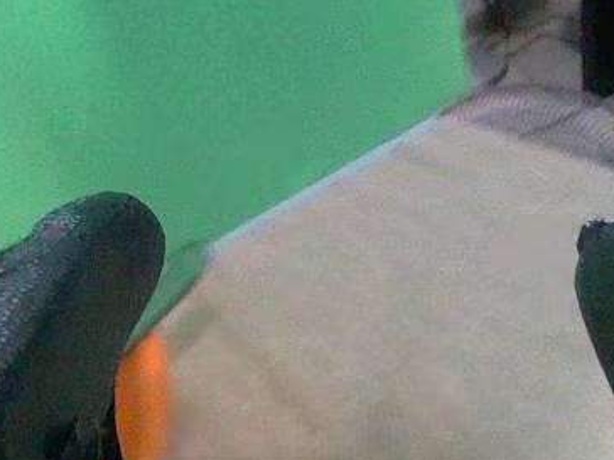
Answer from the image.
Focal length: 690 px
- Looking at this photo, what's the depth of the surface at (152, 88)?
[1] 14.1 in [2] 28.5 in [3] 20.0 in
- 1
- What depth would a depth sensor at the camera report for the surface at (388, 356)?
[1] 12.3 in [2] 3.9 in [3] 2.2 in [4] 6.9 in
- 1
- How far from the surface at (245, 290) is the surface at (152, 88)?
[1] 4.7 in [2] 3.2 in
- 1
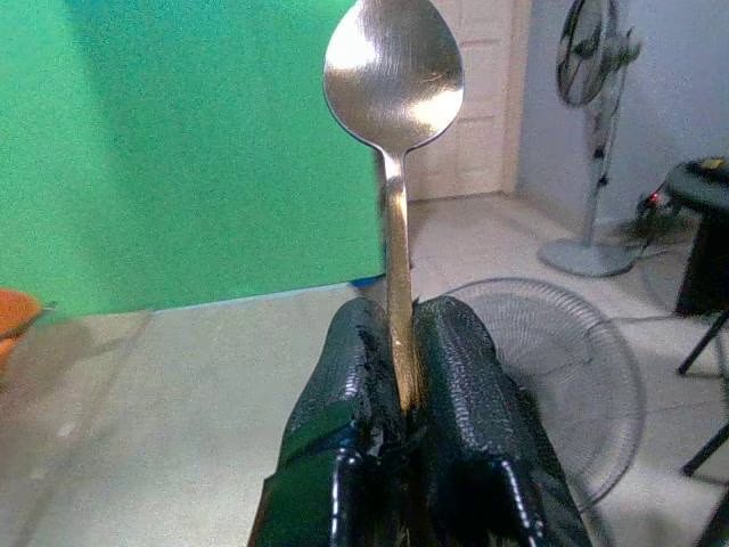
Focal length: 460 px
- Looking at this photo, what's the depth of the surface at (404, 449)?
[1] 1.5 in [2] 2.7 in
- 2
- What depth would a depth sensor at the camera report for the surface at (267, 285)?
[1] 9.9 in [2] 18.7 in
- 2
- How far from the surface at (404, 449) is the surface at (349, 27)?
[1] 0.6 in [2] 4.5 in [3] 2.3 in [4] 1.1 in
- 2
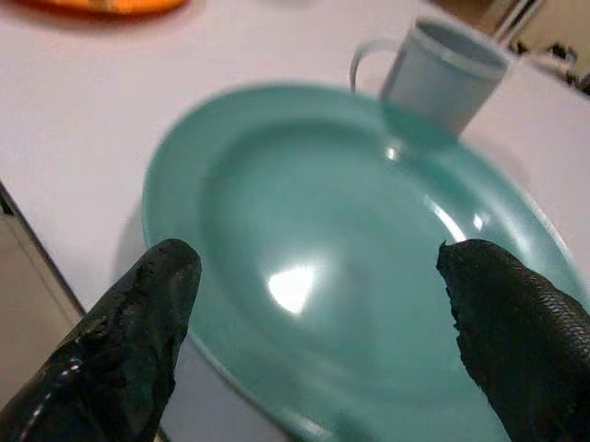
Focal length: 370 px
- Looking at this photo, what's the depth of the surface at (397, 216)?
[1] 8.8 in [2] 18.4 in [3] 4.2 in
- 1
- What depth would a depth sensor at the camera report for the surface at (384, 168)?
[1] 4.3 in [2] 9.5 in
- 2
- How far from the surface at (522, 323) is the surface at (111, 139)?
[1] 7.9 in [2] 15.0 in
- 1
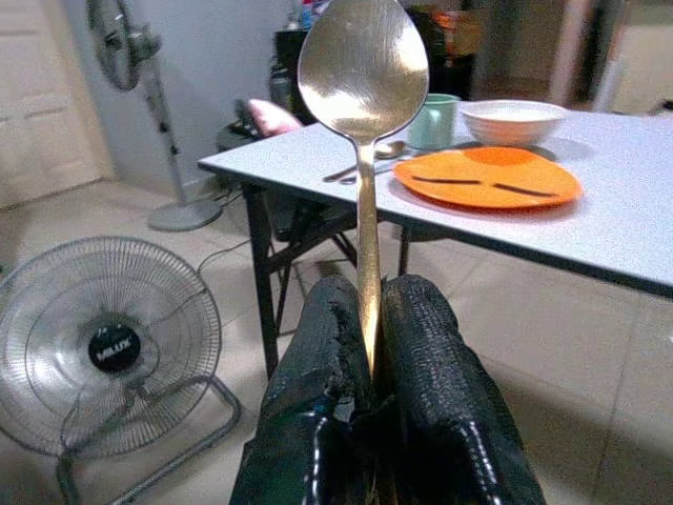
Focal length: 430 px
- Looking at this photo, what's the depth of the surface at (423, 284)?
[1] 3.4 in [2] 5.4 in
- 1
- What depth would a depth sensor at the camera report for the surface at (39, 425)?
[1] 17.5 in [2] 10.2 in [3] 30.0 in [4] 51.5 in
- 3
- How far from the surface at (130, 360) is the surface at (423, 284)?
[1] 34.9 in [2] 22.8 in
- 1
